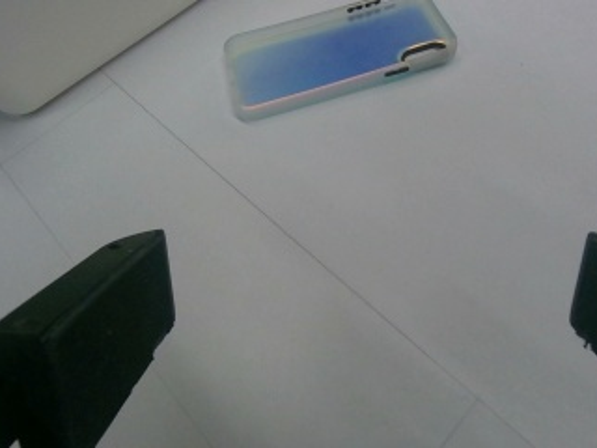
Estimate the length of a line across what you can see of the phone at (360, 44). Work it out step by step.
Actual size ≈ 15.3 cm
Endpoints: (229, 82), (444, 20)
Size in the image = √((444 - 229)² + (82 - 20)²) = 224 px
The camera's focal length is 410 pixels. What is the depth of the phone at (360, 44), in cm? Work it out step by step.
Depth = focal length · actual size / size in the image = 410 · 15.3 / 224 = 28.0 cm
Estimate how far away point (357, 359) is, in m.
0.183
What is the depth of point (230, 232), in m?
0.221
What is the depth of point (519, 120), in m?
0.231
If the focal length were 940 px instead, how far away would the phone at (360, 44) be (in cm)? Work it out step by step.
Depth = focal length · actual size / size in the image = 940 · 15.3 / 224 = 64.2 cm
